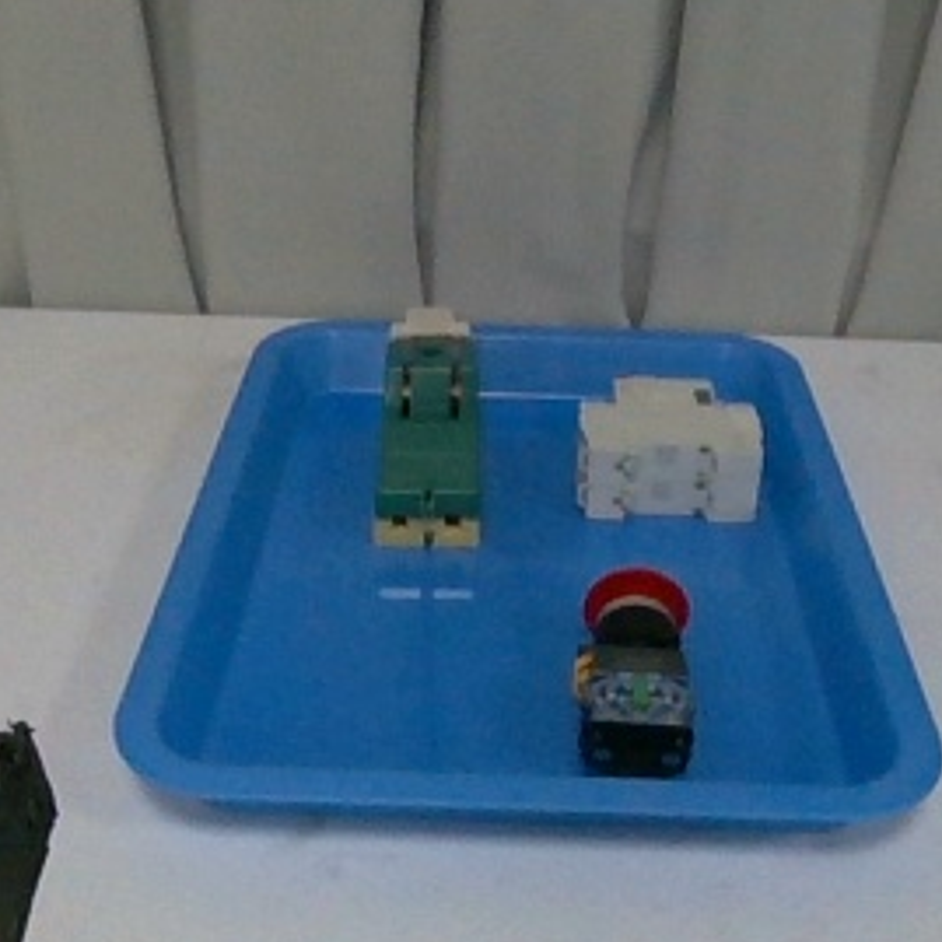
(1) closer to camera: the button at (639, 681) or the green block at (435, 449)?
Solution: the button
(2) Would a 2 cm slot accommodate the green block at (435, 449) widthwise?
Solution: no
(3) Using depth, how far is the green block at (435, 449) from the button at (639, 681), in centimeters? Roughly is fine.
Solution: 16 cm
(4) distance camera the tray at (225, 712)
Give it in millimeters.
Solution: 489 mm
